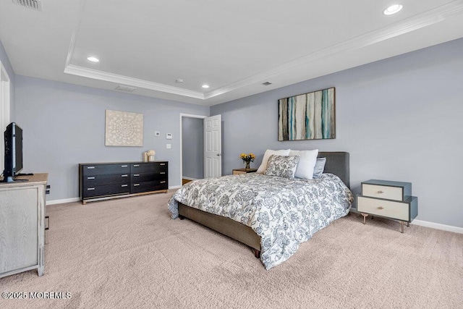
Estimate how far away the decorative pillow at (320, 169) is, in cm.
367.3
